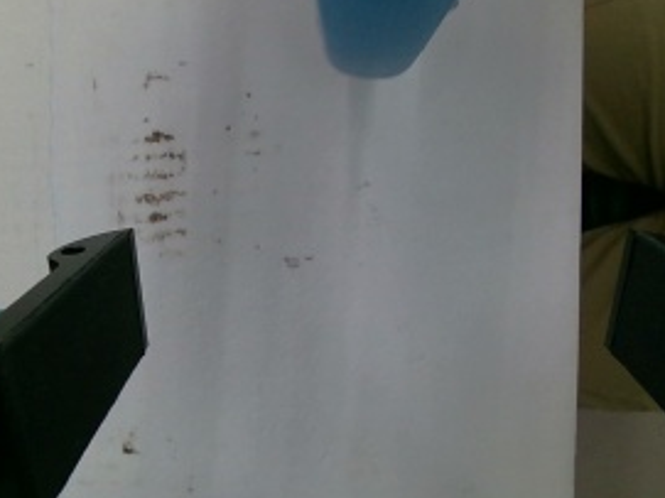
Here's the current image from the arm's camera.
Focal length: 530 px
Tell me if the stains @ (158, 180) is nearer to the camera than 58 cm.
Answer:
Yes.
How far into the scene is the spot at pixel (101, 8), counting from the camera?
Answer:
Roughly 29.5 cm.
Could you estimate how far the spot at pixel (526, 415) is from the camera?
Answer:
Roughly 30.2 cm.
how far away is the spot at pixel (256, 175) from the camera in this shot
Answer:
Roughly 29.7 cm.
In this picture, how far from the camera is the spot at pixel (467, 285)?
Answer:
Roughly 29.9 cm.
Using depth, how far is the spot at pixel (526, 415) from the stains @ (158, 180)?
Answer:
Roughly 24.7 cm.
